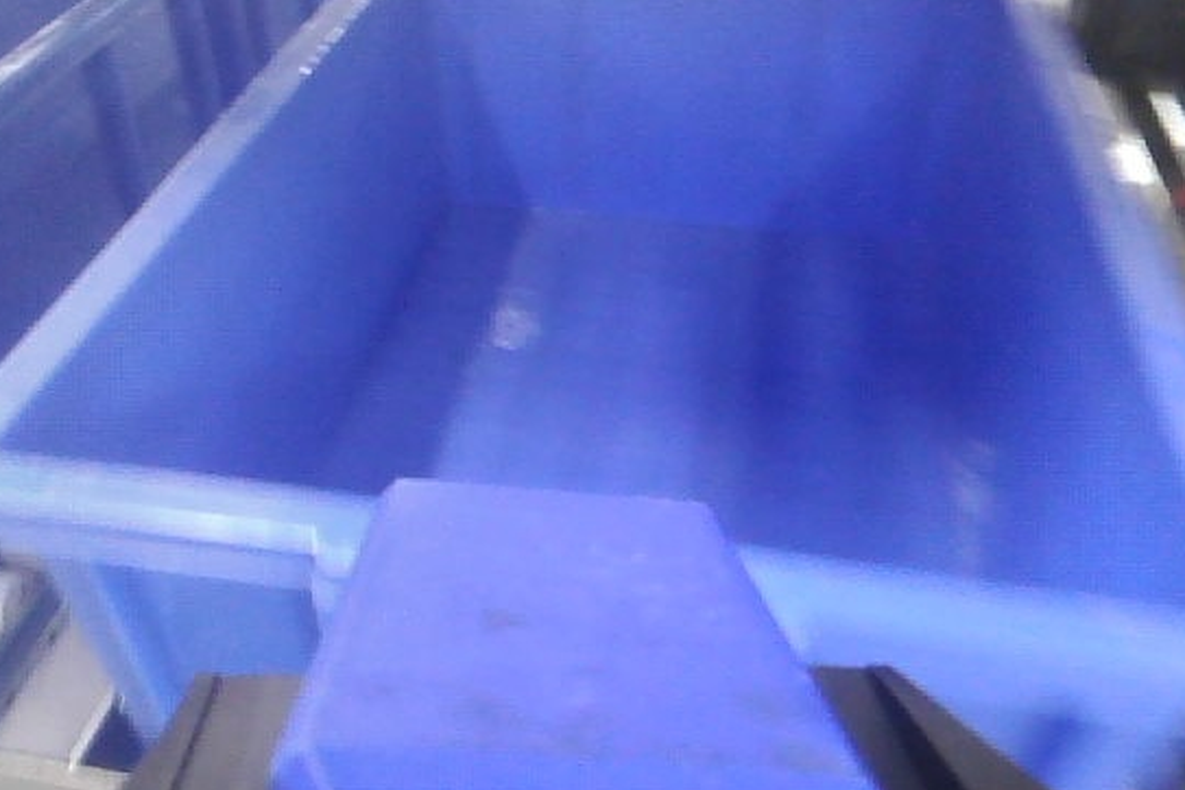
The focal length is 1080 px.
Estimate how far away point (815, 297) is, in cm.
63.2
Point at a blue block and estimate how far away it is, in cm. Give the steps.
Position in the image: (570, 782)
Opposite edges: (282, 745), (845, 745)
Size in the image = 845 - 282 = 563 px
Real size ≈ 3.8 cm
Depth = focal length * real size / size in the image = 1080 * 3.8 / 563 = 7.3 cm
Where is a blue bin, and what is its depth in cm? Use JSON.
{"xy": [773, 245], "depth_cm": 67.3}
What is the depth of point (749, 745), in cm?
7.5
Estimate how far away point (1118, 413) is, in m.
0.350
